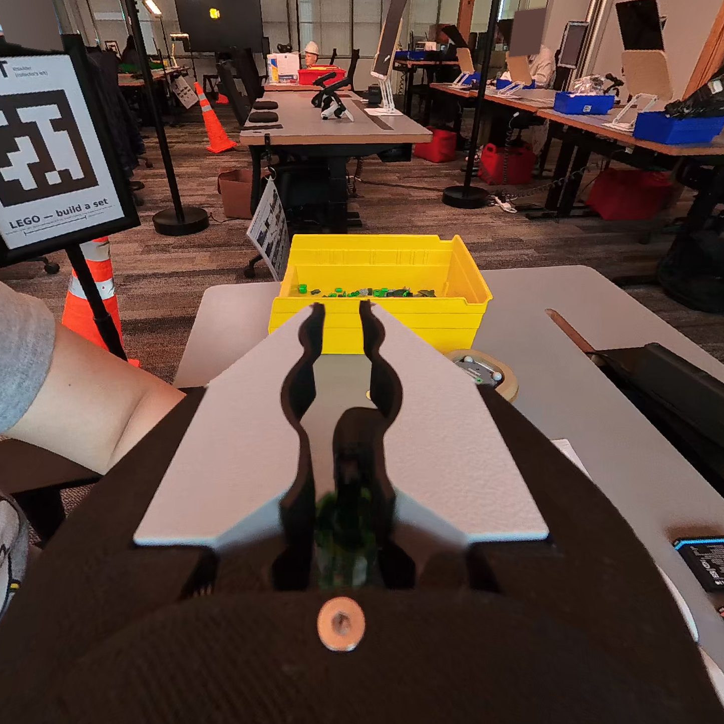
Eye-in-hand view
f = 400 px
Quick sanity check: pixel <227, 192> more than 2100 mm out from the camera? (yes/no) yes
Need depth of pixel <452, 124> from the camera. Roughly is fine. 458 cm
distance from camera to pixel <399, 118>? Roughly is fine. 189 cm
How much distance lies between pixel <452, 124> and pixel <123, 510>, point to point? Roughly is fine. 542 cm
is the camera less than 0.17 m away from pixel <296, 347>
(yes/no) yes
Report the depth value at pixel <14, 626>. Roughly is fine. 5 cm
